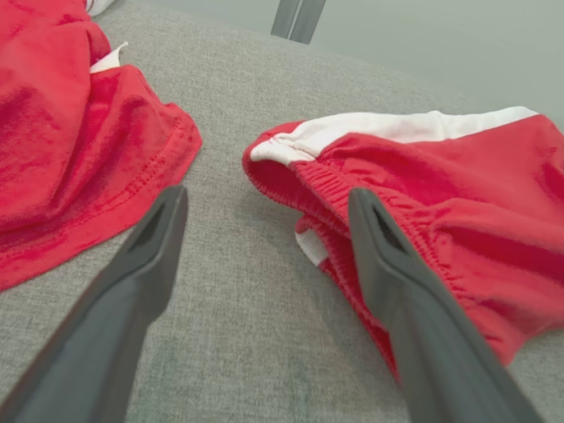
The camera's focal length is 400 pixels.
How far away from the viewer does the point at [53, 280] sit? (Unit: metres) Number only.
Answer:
0.15
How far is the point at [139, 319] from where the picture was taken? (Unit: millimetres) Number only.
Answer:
74
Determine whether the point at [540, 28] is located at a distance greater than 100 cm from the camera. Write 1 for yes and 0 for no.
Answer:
0
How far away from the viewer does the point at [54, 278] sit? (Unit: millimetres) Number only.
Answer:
145
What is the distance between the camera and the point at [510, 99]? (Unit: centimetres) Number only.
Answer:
83
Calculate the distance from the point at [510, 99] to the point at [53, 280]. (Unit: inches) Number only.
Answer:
36
